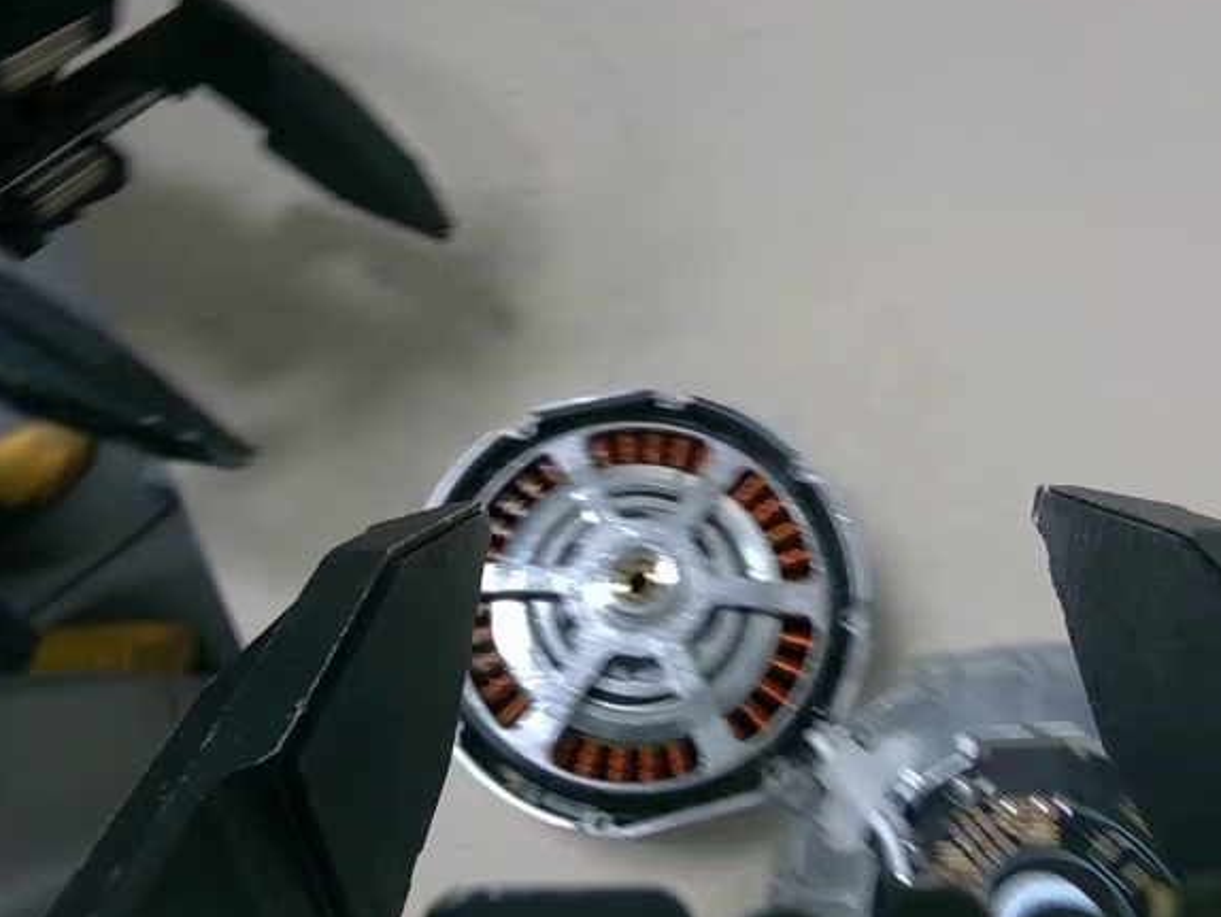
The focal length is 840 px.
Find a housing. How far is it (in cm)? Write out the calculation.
Location: (647, 613)
Edges: (630, 394), (682, 821)
Size in pixels = sqrt((682 - 630)^2 + (821 - 394)^2) = 430 px
True size: about 9.3 cm
Depth = focal length * true size / size in pixels = 840 * 9.3 / 430 = 18.2 cm
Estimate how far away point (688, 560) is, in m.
0.18
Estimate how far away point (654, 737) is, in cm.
16.6
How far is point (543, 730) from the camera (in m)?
0.17
